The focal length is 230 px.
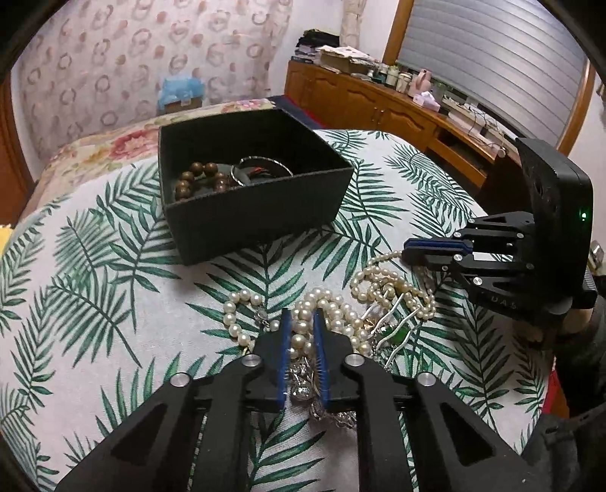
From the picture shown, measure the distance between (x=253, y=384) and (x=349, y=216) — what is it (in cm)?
17.0

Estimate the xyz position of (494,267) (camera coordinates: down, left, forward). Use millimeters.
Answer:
(7, -136, 123)

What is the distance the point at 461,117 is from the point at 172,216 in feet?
5.64

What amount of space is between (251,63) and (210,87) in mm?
399

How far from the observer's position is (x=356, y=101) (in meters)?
1.30

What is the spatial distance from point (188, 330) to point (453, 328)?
0.20m

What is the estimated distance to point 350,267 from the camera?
173 millimetres

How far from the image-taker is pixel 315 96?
1561mm

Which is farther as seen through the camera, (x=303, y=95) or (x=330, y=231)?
(x=303, y=95)

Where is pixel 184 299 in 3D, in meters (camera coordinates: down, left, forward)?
(0.027, 0.076, 0.134)

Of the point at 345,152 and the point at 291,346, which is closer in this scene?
the point at 291,346

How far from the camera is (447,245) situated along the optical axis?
16.2cm

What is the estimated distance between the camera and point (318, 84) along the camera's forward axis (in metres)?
1.47

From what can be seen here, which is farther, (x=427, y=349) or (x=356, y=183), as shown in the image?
(x=356, y=183)

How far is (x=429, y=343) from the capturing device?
0.477ft

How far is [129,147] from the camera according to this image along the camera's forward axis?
720mm

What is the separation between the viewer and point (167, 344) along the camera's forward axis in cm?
11.5

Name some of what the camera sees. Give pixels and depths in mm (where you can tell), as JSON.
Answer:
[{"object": "wooden cabinet", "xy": [398, 106], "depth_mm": 1080}, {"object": "open black box", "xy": [249, 211], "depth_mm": 138}, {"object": "floral bed", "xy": [113, 139]}, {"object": "brown wooden bead bracelet", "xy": [197, 177]}, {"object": "silver bangle", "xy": [263, 163]}]
